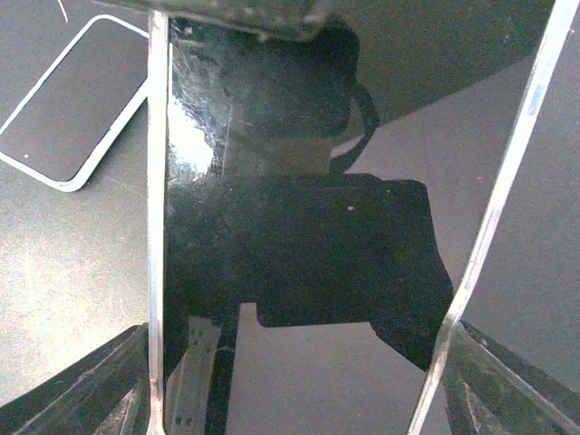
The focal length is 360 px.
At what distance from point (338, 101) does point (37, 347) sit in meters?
0.293

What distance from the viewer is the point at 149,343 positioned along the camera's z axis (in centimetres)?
8.7

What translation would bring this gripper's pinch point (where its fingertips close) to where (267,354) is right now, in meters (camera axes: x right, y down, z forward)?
(-0.008, 0.004, 0.001)

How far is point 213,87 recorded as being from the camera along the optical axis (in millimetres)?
73

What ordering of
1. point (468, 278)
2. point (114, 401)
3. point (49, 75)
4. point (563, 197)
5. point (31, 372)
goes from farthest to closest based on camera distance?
point (563, 197) → point (49, 75) → point (31, 372) → point (468, 278) → point (114, 401)

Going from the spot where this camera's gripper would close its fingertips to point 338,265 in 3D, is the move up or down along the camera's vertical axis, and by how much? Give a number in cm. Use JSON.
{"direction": "up", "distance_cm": 2.1}

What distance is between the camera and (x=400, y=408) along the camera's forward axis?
108mm

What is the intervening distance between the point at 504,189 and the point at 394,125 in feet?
0.108

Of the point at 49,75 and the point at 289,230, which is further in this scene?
the point at 49,75

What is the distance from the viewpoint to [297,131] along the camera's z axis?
0.079m

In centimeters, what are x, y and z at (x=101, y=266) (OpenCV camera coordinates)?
(-14.4, 3.8, 27.4)

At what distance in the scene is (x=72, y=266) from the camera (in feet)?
0.894

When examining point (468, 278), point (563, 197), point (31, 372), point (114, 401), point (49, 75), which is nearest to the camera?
point (114, 401)

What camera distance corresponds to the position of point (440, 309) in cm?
9.4

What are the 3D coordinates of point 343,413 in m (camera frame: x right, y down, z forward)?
(0.018, 0.061, 0.110)

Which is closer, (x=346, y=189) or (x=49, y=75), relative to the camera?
(x=346, y=189)

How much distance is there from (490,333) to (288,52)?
0.304 metres

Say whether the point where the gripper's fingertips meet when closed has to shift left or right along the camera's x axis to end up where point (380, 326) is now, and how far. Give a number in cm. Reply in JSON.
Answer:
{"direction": "right", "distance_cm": 2.3}

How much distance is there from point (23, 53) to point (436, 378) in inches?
15.25

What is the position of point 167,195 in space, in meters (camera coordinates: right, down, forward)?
(-0.026, -0.005, 0.079)

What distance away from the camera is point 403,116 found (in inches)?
3.20

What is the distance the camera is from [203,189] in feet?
0.261

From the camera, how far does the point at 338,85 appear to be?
7.7cm

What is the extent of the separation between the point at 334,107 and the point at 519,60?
1.73 inches

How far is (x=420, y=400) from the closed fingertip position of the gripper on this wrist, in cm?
4.3

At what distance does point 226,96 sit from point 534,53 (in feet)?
0.228

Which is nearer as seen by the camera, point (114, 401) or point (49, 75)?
point (114, 401)
